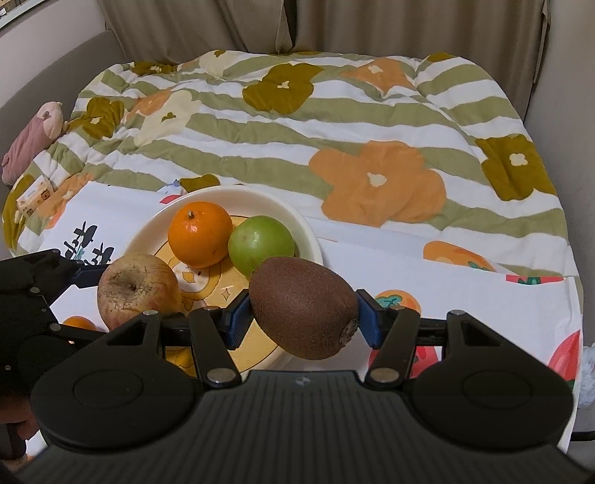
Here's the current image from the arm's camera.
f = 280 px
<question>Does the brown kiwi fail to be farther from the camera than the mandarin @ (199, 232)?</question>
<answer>yes</answer>
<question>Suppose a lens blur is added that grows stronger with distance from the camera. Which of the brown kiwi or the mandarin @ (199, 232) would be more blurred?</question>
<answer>the mandarin</answer>
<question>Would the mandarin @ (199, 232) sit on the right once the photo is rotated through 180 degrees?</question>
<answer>yes</answer>
